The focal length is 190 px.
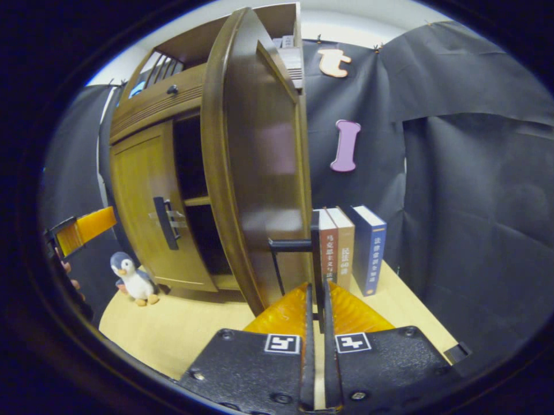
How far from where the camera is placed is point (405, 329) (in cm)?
4.9

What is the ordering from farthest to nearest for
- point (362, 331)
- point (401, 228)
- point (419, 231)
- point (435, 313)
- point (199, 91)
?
point (401, 228) → point (419, 231) → point (435, 313) → point (199, 91) → point (362, 331)

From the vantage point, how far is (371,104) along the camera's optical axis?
800 mm

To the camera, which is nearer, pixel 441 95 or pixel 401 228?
pixel 441 95

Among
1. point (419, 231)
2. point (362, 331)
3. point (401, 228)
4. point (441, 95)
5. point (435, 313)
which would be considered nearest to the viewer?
point (362, 331)

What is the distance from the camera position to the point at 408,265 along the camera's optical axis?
850mm

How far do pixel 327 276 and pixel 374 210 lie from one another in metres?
0.713

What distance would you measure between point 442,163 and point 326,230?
0.578 meters

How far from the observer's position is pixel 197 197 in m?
0.412

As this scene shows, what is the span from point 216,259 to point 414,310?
2.264ft

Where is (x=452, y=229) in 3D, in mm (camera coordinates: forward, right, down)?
(465, 656, 95)

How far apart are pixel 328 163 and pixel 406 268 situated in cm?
86.7

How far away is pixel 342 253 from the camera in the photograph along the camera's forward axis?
1.410 ft

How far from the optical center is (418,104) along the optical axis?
1.709ft

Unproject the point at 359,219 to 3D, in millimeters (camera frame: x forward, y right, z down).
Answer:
(465, 223, 38)

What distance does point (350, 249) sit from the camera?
0.424 meters

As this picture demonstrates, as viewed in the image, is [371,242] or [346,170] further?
[346,170]

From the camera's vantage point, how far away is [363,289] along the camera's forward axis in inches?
18.52

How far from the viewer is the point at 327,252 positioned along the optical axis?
432 mm

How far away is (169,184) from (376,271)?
0.580m

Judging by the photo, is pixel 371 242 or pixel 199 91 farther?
pixel 371 242

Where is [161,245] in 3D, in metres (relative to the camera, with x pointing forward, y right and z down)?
(0.431, -0.324, 0.111)

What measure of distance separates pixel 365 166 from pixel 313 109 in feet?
1.508
